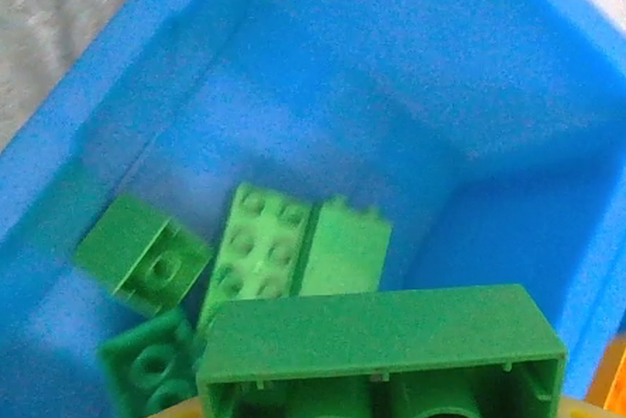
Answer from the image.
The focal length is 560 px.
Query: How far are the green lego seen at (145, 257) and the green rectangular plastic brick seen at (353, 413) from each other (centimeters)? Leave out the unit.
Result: 15.2
